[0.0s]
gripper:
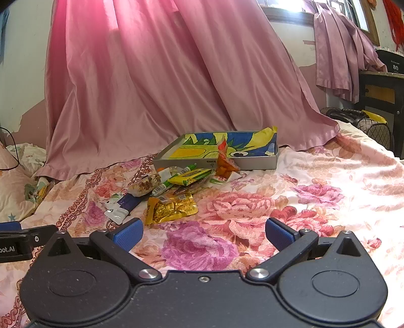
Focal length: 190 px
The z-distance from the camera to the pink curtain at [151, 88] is 64.4 cm.
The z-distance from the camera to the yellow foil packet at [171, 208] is 35.8 cm.
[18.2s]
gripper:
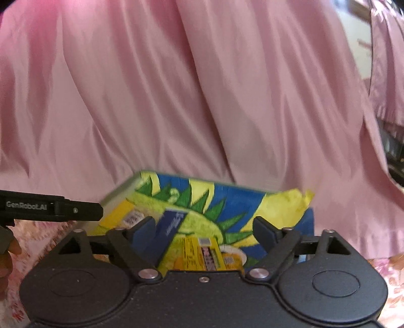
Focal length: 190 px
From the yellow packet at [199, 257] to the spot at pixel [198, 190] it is 16.6 cm.
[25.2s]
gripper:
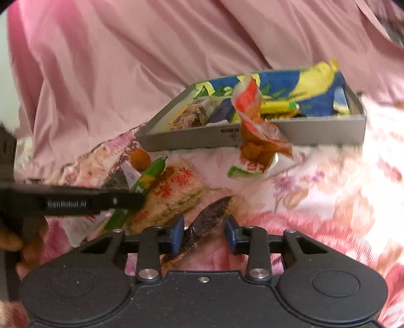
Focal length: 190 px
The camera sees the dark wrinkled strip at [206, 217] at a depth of 14.0 cm.
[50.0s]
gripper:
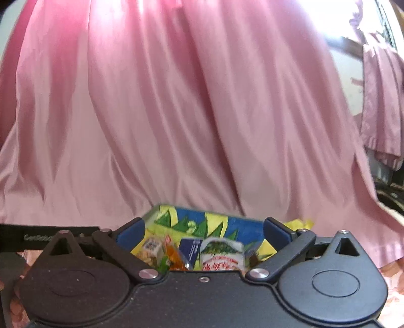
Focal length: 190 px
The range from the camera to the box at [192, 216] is 43.3 cm.
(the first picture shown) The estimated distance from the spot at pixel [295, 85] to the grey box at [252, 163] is 40.2 cm.
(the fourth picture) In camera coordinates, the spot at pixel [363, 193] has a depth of 30.7 cm.
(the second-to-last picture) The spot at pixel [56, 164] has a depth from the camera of 46.0 cm.
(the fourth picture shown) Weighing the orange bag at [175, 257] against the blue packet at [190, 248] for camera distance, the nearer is the orange bag.
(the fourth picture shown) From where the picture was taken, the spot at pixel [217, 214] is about 42.4 cm away.
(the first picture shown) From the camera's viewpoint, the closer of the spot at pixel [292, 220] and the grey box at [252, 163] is the spot at pixel [292, 220].
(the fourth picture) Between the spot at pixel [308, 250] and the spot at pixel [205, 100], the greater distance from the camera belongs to the spot at pixel [205, 100].
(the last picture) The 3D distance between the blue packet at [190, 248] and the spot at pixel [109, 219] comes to 22.7 cm.
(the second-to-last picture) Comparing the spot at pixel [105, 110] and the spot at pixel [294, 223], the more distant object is the spot at pixel [105, 110].
